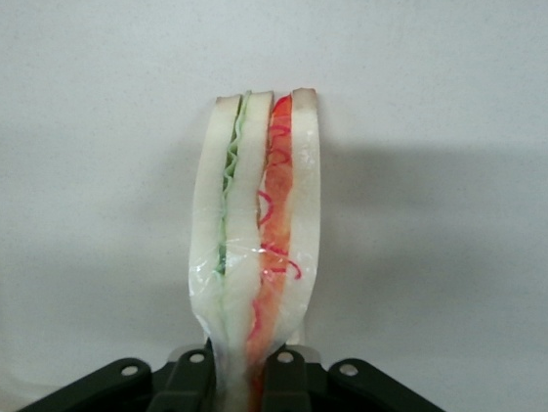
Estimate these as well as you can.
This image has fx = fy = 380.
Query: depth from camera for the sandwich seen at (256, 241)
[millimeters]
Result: Close to 128 millimeters.
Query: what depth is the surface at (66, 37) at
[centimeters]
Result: About 17.7 centimeters from the camera.
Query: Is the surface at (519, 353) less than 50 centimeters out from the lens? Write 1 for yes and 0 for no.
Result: 1
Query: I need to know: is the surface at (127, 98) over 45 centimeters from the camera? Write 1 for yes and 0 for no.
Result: 0
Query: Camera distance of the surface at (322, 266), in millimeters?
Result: Close to 204 millimeters.
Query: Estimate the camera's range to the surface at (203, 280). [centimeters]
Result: Around 12.5 centimeters.
